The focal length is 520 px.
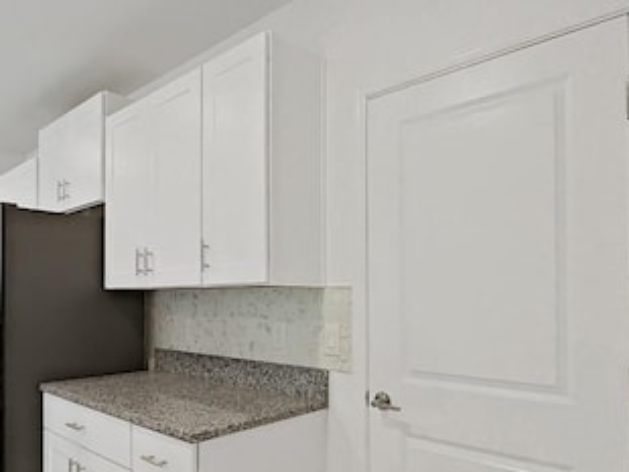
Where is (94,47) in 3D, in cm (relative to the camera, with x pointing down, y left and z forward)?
(-92, 111, 268)

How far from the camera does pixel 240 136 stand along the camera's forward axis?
194 centimetres

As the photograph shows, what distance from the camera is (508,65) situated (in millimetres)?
1601

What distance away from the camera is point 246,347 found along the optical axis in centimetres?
233

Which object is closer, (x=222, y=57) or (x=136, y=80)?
(x=222, y=57)

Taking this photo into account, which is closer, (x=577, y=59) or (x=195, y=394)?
(x=577, y=59)

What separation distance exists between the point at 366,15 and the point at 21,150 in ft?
12.2

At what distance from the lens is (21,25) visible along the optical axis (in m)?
2.44

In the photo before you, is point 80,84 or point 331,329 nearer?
point 331,329

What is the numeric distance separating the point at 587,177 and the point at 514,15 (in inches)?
21.2

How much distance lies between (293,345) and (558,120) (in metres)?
1.25

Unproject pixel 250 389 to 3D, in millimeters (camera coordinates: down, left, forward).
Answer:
(689, 286, 2225)

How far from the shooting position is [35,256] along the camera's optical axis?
7.83 feet

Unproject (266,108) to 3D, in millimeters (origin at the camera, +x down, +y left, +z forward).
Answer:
(-429, 171, 1867)

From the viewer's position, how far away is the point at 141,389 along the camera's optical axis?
220 centimetres

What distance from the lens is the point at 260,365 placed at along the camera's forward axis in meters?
2.25

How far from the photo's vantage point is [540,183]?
1497 millimetres

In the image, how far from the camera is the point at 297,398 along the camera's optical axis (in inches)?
80.2

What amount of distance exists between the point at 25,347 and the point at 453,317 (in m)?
1.89

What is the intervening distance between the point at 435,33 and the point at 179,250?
4.07 ft

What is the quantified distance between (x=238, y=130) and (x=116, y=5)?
0.89 metres

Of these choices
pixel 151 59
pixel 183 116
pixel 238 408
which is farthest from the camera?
pixel 151 59

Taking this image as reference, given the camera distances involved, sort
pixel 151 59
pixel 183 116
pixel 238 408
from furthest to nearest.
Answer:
1. pixel 151 59
2. pixel 183 116
3. pixel 238 408
